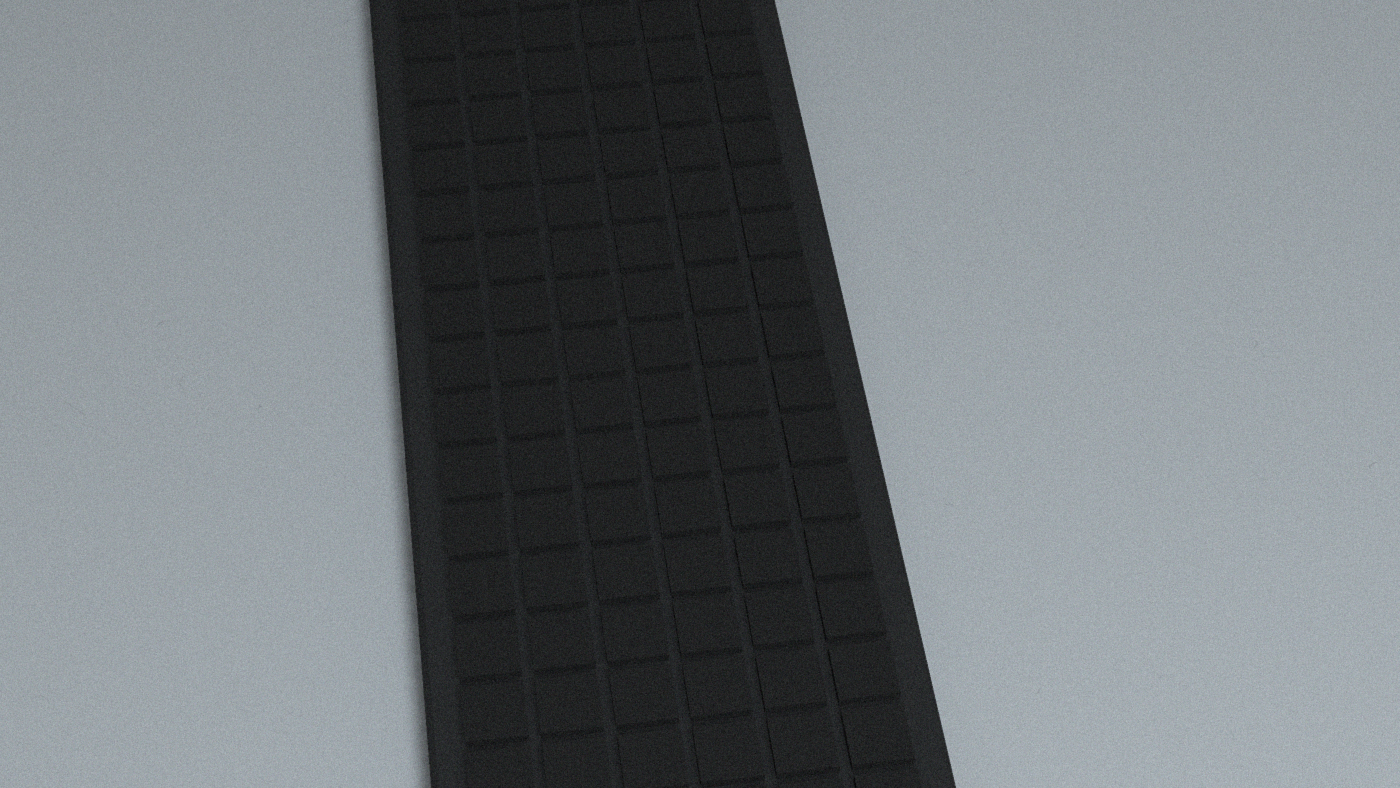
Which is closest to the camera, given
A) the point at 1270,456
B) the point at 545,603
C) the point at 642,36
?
the point at 545,603

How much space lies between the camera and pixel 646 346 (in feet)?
2.247

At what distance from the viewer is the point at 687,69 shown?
0.754 metres

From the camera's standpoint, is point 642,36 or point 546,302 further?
point 642,36

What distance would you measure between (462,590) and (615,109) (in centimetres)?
18.1

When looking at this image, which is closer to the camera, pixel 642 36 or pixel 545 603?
pixel 545 603

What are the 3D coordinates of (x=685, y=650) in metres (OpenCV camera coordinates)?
(-0.004, 0.066, 0.622)

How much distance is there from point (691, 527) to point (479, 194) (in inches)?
5.47

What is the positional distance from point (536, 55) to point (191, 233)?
121 millimetres

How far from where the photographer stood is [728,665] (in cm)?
62.0

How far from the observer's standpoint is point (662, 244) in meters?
0.709

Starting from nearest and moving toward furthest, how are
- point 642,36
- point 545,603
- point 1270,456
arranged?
point 545,603 < point 1270,456 < point 642,36

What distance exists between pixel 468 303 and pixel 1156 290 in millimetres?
205

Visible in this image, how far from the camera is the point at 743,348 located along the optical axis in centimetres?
68.5

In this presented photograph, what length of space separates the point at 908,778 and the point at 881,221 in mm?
203

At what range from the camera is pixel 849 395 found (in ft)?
2.226

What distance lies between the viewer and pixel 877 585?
639 mm

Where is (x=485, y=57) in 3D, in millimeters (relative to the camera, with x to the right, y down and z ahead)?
(-68, -106, 761)

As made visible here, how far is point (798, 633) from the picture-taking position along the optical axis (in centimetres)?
62.6

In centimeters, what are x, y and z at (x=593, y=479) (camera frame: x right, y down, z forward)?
(-2.9, 2.3, 65.6)

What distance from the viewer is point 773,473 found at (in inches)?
25.89

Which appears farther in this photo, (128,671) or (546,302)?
(546,302)

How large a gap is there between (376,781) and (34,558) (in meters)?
0.120
